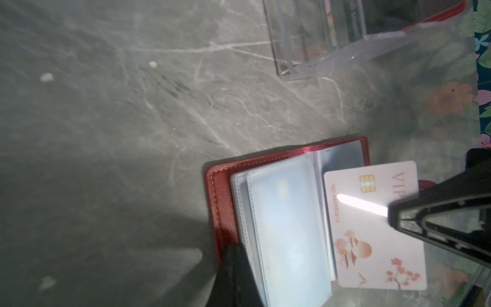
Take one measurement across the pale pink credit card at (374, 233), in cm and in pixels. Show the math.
Real span ≈ 8.4 cm
Edge pixels: (368, 165), (379, 288)
Span in the image = √((379 − 368)² + (288 − 165)²) = 123 px
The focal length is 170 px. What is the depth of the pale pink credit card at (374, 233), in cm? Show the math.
Depth = focal length × real span ÷ span in the image = 170 × 8.4 ÷ 123 = 11.6 cm
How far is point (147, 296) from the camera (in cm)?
8.1
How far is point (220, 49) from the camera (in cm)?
10.3
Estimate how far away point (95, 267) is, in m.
0.073
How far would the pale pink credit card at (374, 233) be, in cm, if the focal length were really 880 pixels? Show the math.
Depth = focal length × real span ÷ span in the image = 880 × 8.4 ÷ 123 = 60.1 cm
